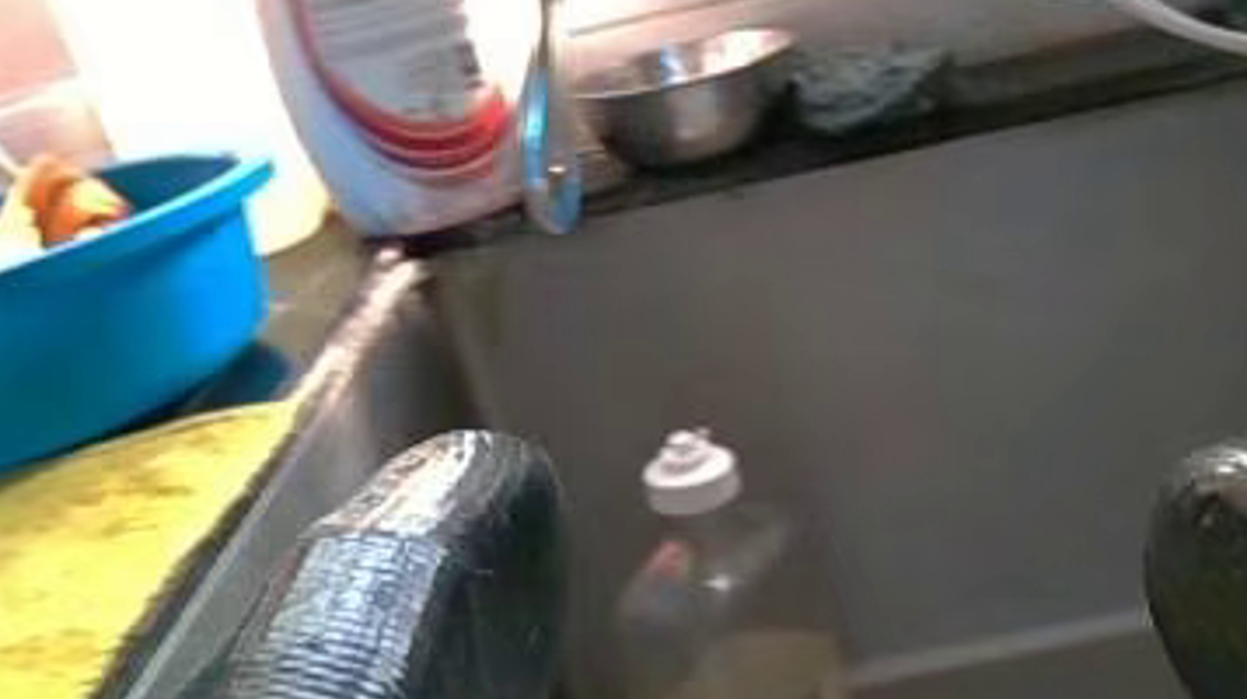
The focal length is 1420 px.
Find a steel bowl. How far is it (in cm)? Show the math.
Position in the image: (689, 103)
Edges: (598, 131), (791, 67)
Apparent size = √((791 − 598)² + (131 − 67)²) = 203 px
True size ≈ 7.3 cm
Distance from the camera = focal length × true size ÷ apparent size = 1420 × 7.3 ÷ 203 = 51.1 cm
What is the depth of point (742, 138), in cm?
50.9
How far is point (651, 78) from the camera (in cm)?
51.8
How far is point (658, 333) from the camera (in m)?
0.527
